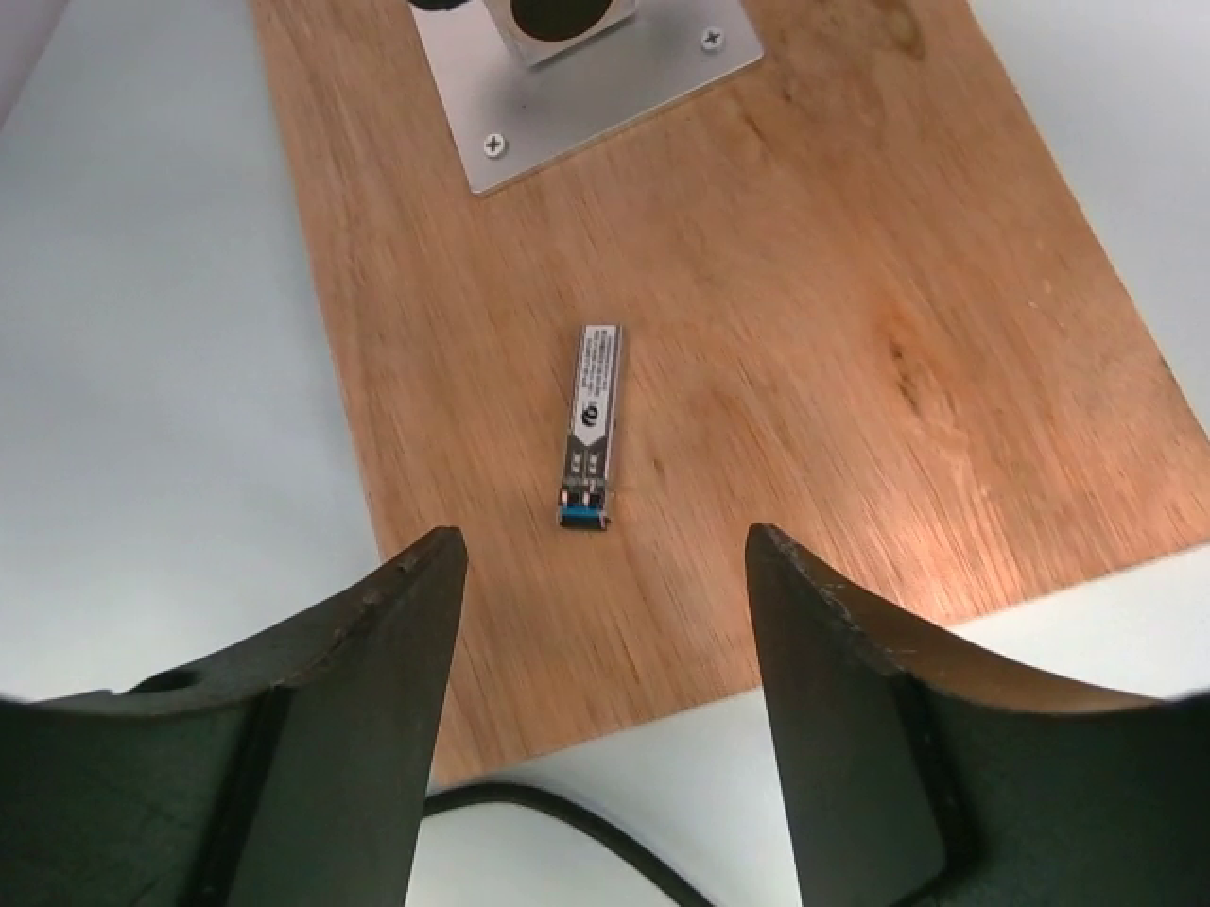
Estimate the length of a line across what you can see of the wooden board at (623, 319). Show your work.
Physical span ≈ 22.0 cm
Edge pixels: (344, 392), (1074, 203)
Apparent span = √((1074 - 344)² + (392 - 203)²) = 754 px
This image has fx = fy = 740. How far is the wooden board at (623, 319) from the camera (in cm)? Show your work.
Distance from the camera = focal length × physical span / apparent span = 740 × 22.0 / 754 = 21.6 cm
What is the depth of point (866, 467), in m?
0.197
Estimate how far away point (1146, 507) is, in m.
0.182
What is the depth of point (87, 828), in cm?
5.0
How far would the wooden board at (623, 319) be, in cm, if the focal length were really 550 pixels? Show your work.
Distance from the camera = focal length × physical span / apparent span = 550 × 22.0 / 754 = 16.0 cm
